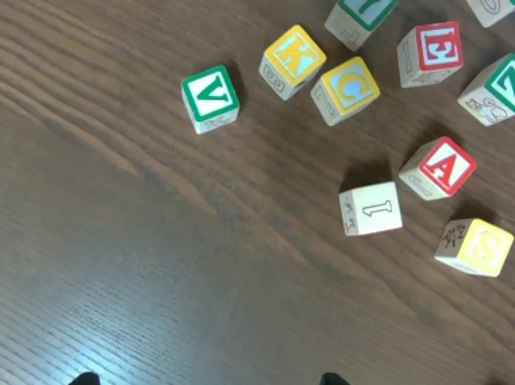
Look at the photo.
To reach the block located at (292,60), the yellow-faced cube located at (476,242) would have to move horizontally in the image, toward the left.
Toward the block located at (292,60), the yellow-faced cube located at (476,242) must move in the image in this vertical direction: up.
